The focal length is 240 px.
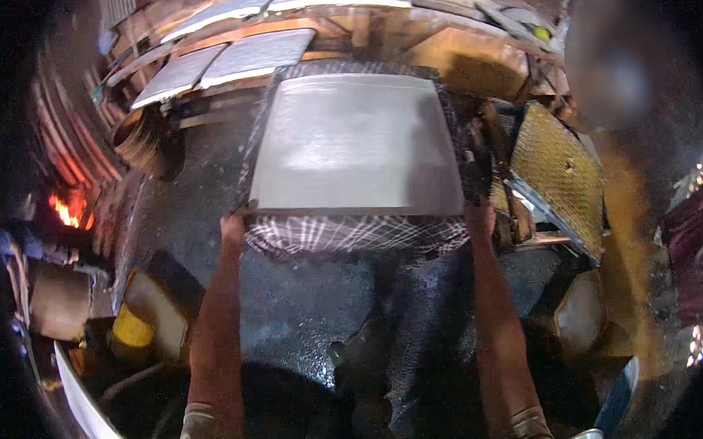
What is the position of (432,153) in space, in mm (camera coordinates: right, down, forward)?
(205, -169, 571)

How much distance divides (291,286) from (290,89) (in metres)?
0.90

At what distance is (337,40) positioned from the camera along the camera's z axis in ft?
3.54

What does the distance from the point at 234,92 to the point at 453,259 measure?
1.88m

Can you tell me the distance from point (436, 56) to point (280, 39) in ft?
3.10

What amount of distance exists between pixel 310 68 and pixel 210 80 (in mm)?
588

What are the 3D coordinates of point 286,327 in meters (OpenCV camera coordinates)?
(-0.327, 0.537, 1.073)

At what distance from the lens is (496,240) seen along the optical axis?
0.75 meters

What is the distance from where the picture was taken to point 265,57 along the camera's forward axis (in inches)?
34.90

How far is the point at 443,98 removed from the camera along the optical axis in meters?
0.61

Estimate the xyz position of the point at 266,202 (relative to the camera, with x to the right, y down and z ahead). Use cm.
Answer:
(-20.1, -4.1, 54.1)

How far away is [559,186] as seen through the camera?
1.775 feet

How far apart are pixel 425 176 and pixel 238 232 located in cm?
43.8

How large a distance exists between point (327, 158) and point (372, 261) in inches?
27.05

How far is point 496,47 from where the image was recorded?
1.07 m

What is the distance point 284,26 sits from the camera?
1.06 m

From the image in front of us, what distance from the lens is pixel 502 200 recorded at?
2.168 feet

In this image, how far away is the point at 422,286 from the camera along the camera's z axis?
1.14 metres
